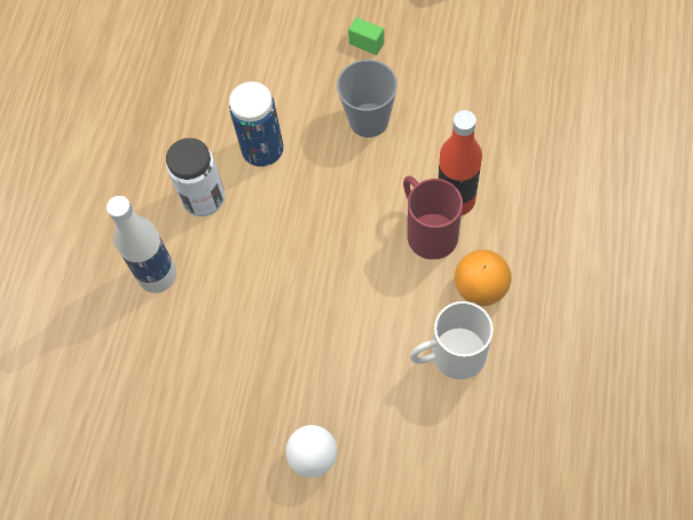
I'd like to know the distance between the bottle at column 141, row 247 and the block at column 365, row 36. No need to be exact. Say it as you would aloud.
fifty-three centimetres
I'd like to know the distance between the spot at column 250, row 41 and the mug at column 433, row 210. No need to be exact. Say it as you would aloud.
forty-four centimetres
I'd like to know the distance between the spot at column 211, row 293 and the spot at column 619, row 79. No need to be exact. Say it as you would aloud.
seventy-four centimetres
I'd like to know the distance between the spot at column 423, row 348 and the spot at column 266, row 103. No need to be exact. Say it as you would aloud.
forty-two centimetres
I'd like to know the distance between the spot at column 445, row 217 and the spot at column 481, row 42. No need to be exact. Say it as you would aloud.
thirty-three centimetres
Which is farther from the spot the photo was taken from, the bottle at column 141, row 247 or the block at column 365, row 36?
the block
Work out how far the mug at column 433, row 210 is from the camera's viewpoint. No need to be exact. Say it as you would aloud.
one hundred fifty-four centimetres
